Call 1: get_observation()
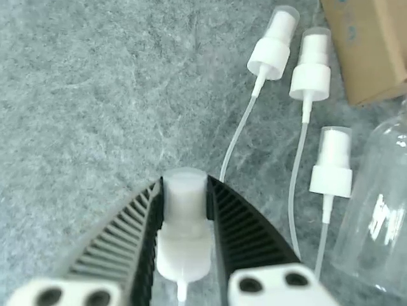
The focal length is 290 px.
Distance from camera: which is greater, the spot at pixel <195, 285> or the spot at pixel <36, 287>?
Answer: spot at pixel <195, 285>
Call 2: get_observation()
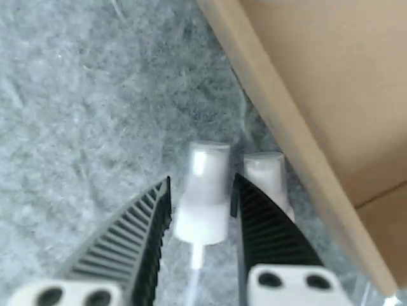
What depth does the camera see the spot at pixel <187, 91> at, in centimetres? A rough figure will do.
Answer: 13
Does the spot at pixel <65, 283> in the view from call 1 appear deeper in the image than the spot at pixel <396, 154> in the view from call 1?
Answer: Nope.
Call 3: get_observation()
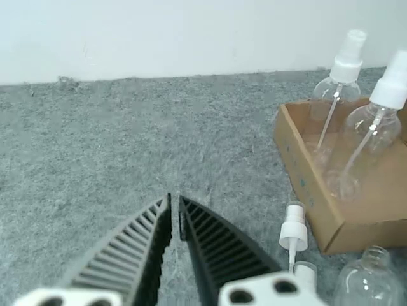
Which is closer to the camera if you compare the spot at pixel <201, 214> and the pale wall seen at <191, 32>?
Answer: spot at pixel <201, 214>
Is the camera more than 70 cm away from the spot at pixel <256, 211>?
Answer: Nope.
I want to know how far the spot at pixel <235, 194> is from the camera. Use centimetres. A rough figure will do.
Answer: 34
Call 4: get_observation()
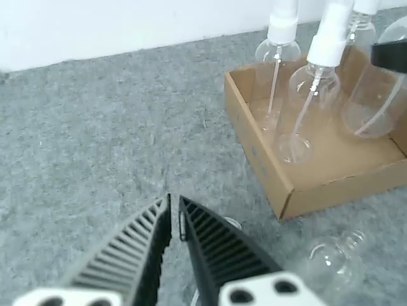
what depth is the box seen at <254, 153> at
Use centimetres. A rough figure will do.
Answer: 25
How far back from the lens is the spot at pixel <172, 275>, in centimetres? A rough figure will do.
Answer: 21
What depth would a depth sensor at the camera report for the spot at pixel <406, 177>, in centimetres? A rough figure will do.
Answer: 23
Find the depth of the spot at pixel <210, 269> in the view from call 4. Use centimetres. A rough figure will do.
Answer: 9
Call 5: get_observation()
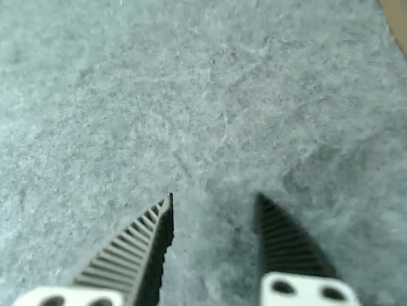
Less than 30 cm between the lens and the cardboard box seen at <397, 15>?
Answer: Yep.
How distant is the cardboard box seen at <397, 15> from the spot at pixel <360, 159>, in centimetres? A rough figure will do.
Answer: 10
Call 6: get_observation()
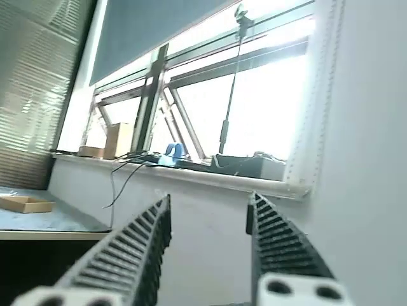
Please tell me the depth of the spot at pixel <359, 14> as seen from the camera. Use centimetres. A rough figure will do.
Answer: 59
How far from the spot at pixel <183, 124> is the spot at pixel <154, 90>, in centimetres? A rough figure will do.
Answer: 28
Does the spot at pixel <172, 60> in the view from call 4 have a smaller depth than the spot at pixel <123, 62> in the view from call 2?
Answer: Nope.
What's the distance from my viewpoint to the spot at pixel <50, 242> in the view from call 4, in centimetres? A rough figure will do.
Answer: 23
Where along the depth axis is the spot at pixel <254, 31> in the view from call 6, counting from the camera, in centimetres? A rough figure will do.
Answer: 93
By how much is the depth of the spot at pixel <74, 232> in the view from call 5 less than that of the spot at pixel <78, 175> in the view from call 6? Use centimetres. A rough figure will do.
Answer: 136
